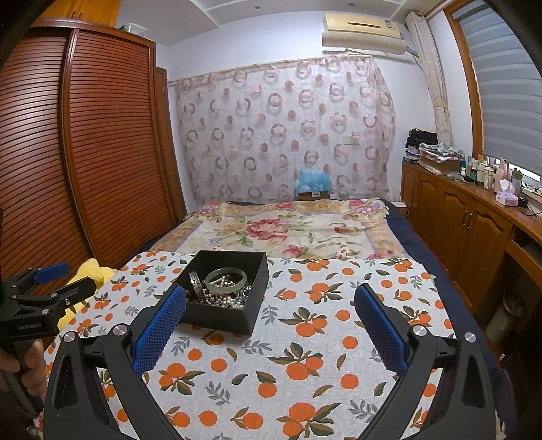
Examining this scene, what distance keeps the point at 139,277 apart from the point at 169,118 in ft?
7.214

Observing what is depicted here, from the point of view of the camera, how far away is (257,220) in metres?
1.352

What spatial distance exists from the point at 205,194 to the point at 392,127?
2.191 meters

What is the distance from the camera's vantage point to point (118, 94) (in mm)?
753

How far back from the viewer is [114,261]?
33.59 inches

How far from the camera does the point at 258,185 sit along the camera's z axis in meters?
2.214

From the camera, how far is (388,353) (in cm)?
6.4

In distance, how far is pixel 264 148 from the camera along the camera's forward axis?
204.0cm

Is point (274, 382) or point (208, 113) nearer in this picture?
point (274, 382)

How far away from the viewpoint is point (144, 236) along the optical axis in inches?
43.43

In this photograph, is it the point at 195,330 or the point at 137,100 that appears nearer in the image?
the point at 195,330

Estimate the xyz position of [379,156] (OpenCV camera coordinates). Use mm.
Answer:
(1113, -730, 1817)

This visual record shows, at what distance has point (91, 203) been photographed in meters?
0.713

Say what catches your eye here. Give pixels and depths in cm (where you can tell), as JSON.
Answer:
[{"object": "green bangle", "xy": [226, 281]}, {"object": "box", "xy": [220, 316], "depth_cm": 25.1}]

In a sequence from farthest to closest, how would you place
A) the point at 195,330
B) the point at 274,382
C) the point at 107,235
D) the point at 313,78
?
the point at 313,78 > the point at 107,235 > the point at 195,330 > the point at 274,382

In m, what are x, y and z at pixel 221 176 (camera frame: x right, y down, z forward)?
(-0.535, -0.578, 2.228)

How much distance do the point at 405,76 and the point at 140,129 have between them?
2458 mm

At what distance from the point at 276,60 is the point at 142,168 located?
1.675 m
